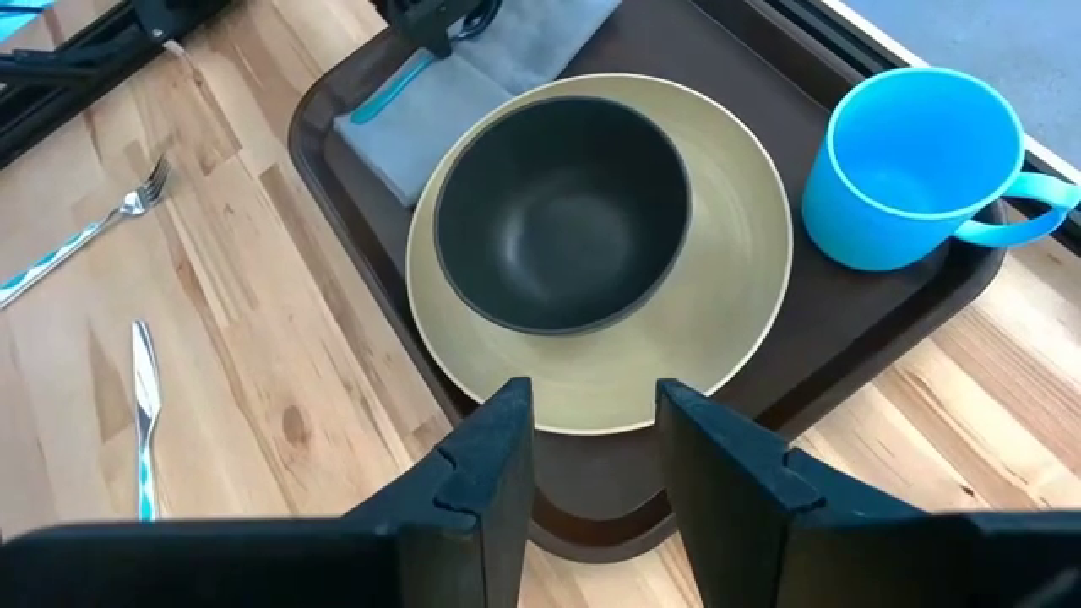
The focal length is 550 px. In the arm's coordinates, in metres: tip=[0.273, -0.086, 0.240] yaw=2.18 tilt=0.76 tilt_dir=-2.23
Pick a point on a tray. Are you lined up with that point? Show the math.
Tray: pixel (718, 44)
Going straight down, the gripper lands at: (679, 476)
Gap right in the image ≈ 0.054 m
Gap up in the image ≈ 0.313 m
Image right, in the arm's axes = (cos(yaw), sin(yaw)) = (cos(2.18), sin(2.18)) = (-0.572, 0.820)
Image up, in the arm's axes = (-sin(yaw), cos(yaw)) = (-0.820, -0.572)
Move = gap right × image right + gap up × image up = 0.054 × (-0.572, 0.820) + 0.313 × (-0.820, -0.572) = (-0.288, -0.135) m
Goal = tip + move = (0.273, -0.086) + (-0.288, -0.135) = (-0.015, -0.221) m
Distance to move = √((-0.288)² + (-0.135)²) = 0.318 m
Lined up (within 0.02 m)? 0.318 ≥ 0.02, so no
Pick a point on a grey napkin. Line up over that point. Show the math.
Grey napkin: pixel (500, 65)
Going straight down, the gripper lands at: (679, 476)
Gap right in the image ≈ -0.117 m
Gap up in the image ≈ 0.320 m
Image right, in the arm's axes = (cos(yaw), sin(yaw)) = (cos(2.18), sin(2.18)) = (-0.572, 0.820)
Image up, in the arm's axes = (-sin(yaw), cos(yaw)) = (-0.820, -0.572)
Move = gap right × image right + gap up × image up = -0.117 × (-0.572, 0.820) + 0.320 × (-0.820, -0.572) = (-0.195, -0.279) m
Goal = tip + move = (0.273, -0.086) + (-0.195, -0.279) = (0.078, -0.365) m
Distance to move = √((-0.195)² + (-0.279)²) = 0.340 m
Lined up before moving (within 0.02 m)? 0.340 ≥ 0.02, so no
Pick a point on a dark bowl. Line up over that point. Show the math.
Dark bowl: pixel (564, 195)
Going straight down, the gripper lands at: (679, 476)
Gap right in the image ≈ -0.060 m
Gap up in the image ≈ 0.180 m
Image right, in the arm's axes = (cos(yaw), sin(yaw)) = (cos(2.18), sin(2.18)) = (-0.572, 0.820)
Image up, in the arm's axes = (-sin(yaw), cos(yaw)) = (-0.820, -0.572)
Move = gap right × image right + gap up × image up = -0.060 × (-0.572, 0.820) + 0.180 × (-0.820, -0.572) = (-0.113, -0.152) m
Goal = tip + move = (0.273, -0.086) + (-0.113, -0.152) = (0.160, -0.238) m
Distance to move = √((-0.113)² + (-0.152)²) = 0.189 m
Lined up before moving (within 0.02 m)? 0.189 ≥ 0.02, so no
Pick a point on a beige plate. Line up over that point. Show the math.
Beige plate: pixel (688, 338)
Going straight down, the gripper lands at: (679, 476)
Gap right in the image ≈ 0.013 m
Gap up in the image ≈ 0.083 m
Image right, in the arm's axes = (cos(yaw), sin(yaw)) = (cos(2.18), sin(2.18)) = (-0.572, 0.820)
Image up, in the arm's axes = (-sin(yaw), cos(yaw)) = (-0.820, -0.572)
Move = gap right × image right + gap up × image up = 0.013 × (-0.572, 0.820) + 0.083 × (-0.820, -0.572) = (-0.075, -0.037) m
Goal = tip + move = (0.273, -0.086) + (-0.075, -0.037) = (0.198, -0.123) m
Distance to move = √((-0.075)² + (-0.037)²) = 0.084 m
Lined up before moving (within 0.02 m)? 0.084 ≥ 0.02, so no
